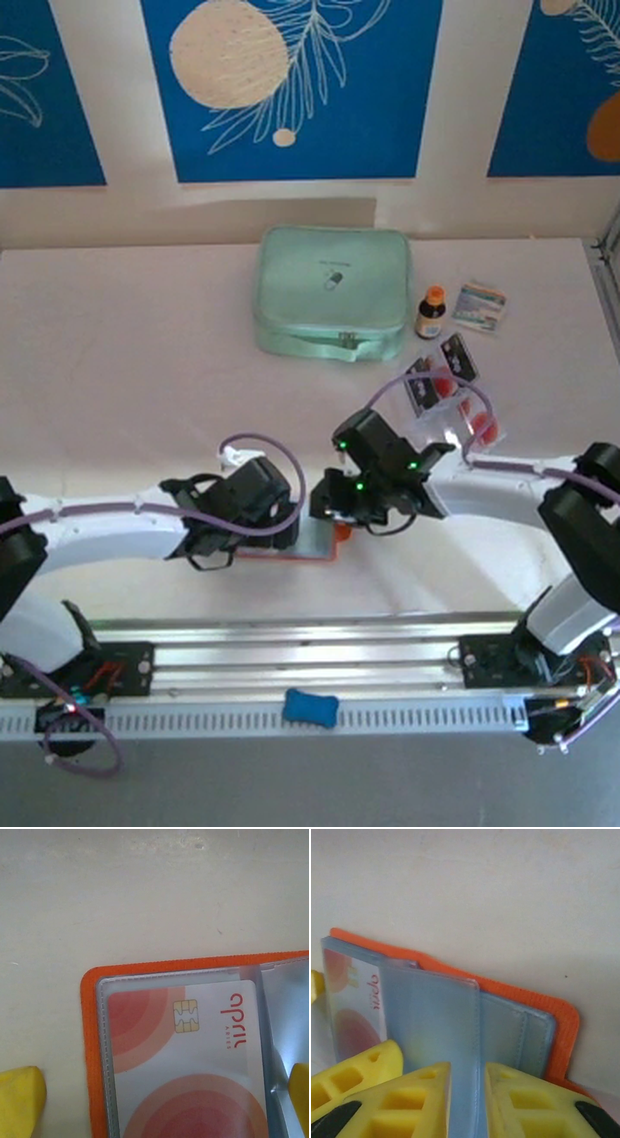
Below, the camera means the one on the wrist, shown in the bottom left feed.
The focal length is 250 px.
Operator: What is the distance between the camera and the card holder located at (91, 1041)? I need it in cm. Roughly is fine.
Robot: Roughly 9 centimeters from the viewpoint.
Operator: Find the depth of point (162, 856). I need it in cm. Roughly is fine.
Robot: Close to 10 centimeters.
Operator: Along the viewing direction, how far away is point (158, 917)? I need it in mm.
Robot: Approximately 99 millimeters.
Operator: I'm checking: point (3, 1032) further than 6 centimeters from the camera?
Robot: Yes
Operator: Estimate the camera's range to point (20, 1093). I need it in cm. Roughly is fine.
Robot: It's roughly 8 centimeters from the lens.
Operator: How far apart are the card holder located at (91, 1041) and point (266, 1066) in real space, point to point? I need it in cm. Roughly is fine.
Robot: 7 centimeters
